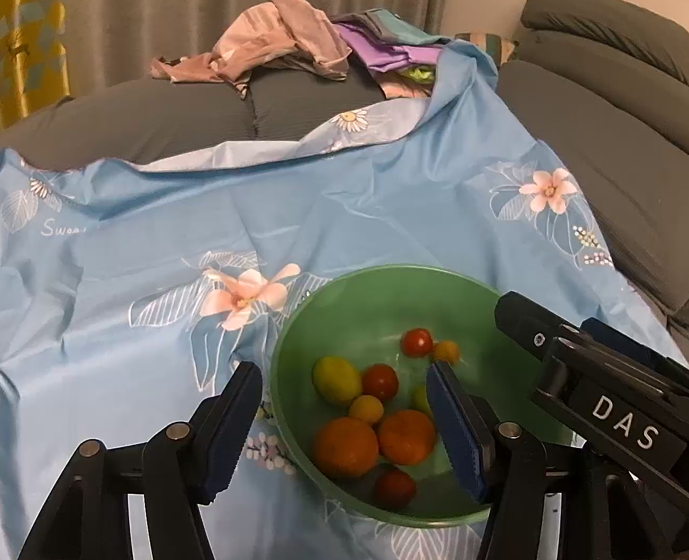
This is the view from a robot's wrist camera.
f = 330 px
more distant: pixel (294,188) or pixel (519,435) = pixel (294,188)
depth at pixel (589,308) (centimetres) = 35.0
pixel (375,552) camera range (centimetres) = 16.4
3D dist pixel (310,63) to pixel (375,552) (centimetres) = 69.5
